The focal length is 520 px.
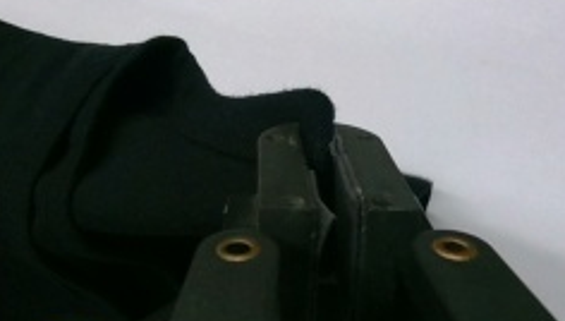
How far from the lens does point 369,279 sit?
78mm

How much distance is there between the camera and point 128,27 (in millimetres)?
364

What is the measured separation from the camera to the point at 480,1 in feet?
1.024

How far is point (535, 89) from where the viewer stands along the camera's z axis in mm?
272

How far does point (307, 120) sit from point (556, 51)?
210mm

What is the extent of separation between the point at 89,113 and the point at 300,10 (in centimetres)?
19.3

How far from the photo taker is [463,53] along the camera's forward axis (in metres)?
0.293

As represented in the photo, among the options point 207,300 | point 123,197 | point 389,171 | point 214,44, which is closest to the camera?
point 207,300

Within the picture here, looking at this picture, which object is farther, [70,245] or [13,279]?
[13,279]

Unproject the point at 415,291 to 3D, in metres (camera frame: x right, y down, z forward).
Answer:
(0.017, 0.017, 0.069)

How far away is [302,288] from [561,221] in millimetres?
194

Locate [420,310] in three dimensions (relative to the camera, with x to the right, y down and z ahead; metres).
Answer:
(0.018, 0.019, 0.068)

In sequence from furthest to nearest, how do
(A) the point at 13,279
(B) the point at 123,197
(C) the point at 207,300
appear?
(A) the point at 13,279 > (B) the point at 123,197 > (C) the point at 207,300

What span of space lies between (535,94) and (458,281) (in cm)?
23.7

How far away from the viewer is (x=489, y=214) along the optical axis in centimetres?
24.1

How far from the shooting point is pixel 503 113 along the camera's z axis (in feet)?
0.877

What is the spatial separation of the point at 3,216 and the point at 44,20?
0.842ft

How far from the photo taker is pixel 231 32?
340mm

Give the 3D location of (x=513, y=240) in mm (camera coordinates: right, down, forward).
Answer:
(101, 35, 232)

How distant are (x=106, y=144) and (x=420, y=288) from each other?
0.142 m

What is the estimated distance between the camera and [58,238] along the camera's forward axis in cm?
17.4

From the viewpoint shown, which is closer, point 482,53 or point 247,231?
point 247,231
